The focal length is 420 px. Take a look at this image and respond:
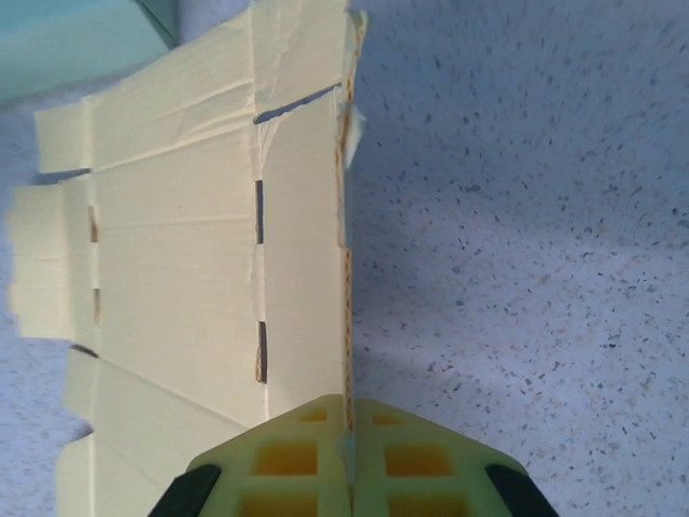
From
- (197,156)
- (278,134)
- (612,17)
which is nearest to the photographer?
(278,134)

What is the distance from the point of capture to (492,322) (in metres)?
0.215

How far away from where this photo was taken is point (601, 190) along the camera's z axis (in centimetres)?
21.2

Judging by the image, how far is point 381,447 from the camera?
6.9 centimetres

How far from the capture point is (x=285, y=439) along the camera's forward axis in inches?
2.81

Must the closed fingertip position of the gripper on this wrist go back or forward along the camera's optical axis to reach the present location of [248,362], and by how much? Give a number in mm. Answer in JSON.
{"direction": "forward", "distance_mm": 51}

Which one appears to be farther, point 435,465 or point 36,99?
point 36,99

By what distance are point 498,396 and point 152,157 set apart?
7.77 inches

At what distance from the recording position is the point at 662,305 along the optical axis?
20.1 cm

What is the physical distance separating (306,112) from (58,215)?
21.5 centimetres

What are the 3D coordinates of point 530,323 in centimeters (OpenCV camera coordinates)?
(9.3, 3.1, 21.2)

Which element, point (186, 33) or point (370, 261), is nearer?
point (370, 261)

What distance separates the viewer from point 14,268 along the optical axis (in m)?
0.269

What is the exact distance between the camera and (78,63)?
0.263 meters

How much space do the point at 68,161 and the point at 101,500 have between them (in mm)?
186

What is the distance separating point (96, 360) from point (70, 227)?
0.260ft

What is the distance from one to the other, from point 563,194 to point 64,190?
0.281 m

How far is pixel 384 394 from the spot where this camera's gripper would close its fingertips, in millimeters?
135

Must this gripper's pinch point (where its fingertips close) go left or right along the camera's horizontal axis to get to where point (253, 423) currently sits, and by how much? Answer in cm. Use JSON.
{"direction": "left", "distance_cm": 3.3}

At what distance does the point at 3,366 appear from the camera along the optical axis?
269mm

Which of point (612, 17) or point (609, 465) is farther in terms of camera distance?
point (612, 17)

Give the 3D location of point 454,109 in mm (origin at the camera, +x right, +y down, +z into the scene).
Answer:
(60, -84, 231)

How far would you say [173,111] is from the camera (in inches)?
6.46

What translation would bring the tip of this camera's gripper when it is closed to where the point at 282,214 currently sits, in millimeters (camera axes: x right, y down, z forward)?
(-20, -49, 32)

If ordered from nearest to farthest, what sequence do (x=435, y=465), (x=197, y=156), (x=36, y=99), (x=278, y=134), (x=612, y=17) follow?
1. (x=435, y=465)
2. (x=278, y=134)
3. (x=197, y=156)
4. (x=612, y=17)
5. (x=36, y=99)

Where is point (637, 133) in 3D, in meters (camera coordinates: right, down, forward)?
(0.148, -0.066, 0.211)

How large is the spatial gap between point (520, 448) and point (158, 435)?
172mm
